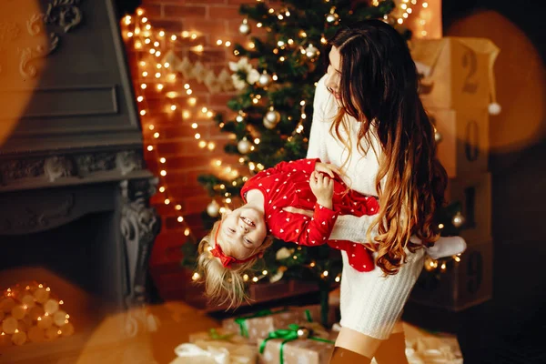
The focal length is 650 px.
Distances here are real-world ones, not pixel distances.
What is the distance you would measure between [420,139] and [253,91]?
54.0 inches

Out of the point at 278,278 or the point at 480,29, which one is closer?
the point at 278,278

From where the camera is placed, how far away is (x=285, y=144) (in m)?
2.88

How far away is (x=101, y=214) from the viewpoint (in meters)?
3.19

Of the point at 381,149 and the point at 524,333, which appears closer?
the point at 381,149

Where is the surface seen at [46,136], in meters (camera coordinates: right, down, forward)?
(-0.96, -0.19, 2.78)

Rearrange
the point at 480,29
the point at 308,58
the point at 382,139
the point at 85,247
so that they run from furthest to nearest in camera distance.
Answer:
the point at 480,29, the point at 85,247, the point at 308,58, the point at 382,139

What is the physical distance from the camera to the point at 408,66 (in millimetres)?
1708

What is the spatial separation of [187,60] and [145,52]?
238 millimetres

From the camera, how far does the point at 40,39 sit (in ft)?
9.11

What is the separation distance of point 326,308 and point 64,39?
1748 mm

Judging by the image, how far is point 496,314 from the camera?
3.63m

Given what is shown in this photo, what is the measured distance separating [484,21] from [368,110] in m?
3.48

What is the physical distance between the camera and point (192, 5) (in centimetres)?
352

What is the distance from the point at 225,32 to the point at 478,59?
1.47 meters

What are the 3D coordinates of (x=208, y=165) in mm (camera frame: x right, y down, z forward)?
(-361, -95, 3684)

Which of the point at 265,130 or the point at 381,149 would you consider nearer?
the point at 381,149

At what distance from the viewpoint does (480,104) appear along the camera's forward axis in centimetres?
382

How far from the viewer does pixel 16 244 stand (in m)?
3.21

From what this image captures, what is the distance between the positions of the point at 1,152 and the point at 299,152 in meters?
1.24

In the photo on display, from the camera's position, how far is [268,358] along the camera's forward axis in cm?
290

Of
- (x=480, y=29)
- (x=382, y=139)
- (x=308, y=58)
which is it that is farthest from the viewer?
(x=480, y=29)

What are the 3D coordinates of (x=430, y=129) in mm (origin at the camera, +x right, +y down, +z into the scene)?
(430, -143, 1783)
